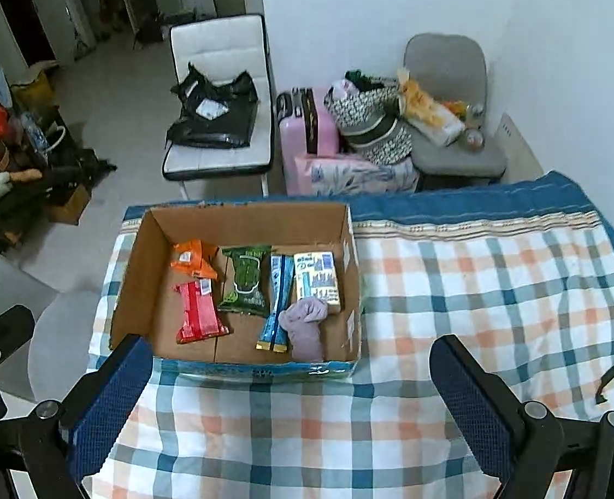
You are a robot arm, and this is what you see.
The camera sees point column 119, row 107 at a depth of 221.8 centimeters.
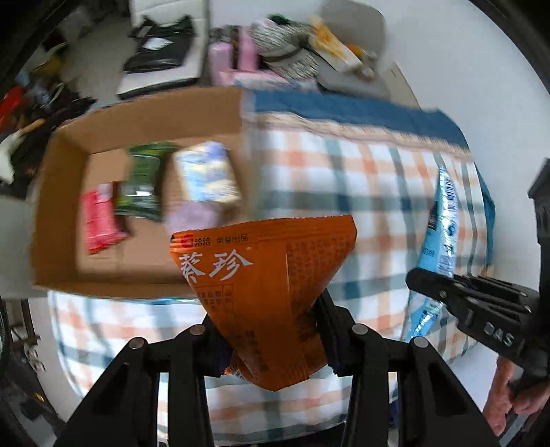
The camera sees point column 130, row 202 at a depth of 24.4 centimeters.
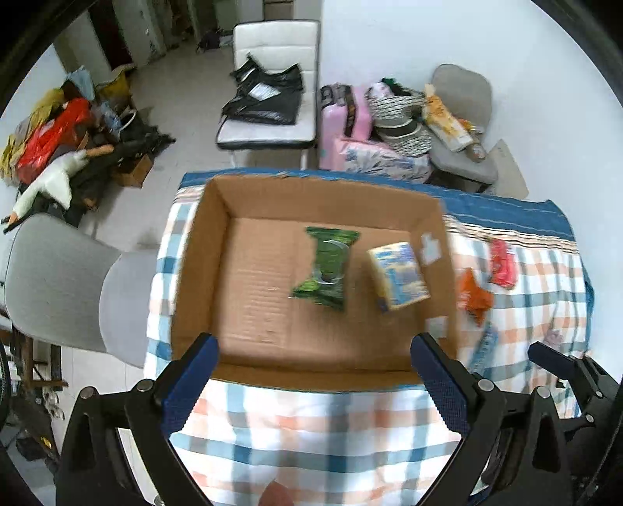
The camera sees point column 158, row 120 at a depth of 149.5 centimeters.
